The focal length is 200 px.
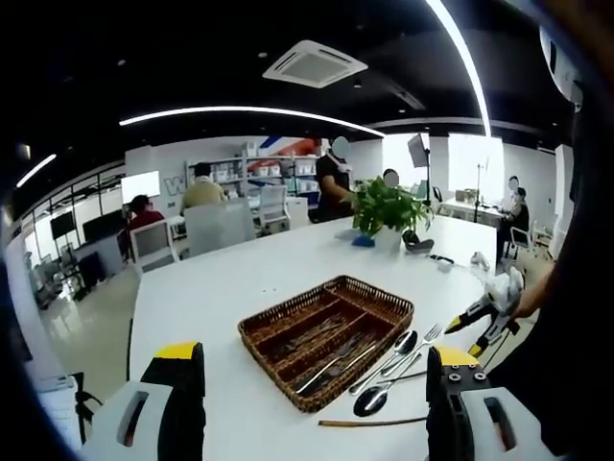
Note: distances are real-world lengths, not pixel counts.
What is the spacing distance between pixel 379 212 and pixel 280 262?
474 millimetres

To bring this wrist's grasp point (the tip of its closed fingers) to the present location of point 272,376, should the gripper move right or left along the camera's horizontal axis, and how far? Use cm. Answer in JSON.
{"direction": "left", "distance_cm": 7.7}

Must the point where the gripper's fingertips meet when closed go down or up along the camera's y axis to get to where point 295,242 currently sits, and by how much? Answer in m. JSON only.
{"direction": "up", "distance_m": 0.083}

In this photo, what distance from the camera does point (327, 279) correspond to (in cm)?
69.2

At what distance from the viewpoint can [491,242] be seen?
3.207 feet

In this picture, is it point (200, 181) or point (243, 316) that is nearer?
point (243, 316)

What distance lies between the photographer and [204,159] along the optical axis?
4015 millimetres

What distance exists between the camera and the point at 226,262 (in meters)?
0.85

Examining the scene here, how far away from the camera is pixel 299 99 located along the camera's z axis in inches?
126.09

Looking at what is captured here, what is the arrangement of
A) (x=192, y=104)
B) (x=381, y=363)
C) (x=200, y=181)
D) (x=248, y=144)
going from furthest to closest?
1. (x=248, y=144)
2. (x=192, y=104)
3. (x=200, y=181)
4. (x=381, y=363)

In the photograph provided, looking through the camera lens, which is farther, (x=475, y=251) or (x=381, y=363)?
(x=475, y=251)

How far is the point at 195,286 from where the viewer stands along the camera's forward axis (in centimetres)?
62.4

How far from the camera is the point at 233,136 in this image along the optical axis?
430.9cm

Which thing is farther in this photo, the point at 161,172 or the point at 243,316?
the point at 161,172

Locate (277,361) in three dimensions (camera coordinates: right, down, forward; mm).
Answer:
(-81, 226, 355)

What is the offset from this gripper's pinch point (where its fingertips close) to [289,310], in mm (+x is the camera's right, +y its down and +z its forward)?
(-73, 110, 378)

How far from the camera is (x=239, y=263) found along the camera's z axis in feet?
2.74

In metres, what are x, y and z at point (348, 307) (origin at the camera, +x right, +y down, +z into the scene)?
(0.075, 0.147, 0.485)

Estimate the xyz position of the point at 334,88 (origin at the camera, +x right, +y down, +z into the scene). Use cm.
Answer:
(29.2, -292.2, 284.6)

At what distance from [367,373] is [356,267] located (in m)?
0.48

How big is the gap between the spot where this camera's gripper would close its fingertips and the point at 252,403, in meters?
0.28

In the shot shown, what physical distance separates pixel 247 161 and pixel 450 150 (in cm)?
516.1

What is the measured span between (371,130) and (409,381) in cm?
600.7

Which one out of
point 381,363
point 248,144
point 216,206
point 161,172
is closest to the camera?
point 381,363

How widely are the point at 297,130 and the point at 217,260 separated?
5.13m

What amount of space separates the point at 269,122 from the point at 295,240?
460.4 cm

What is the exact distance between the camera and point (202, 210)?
113.2cm
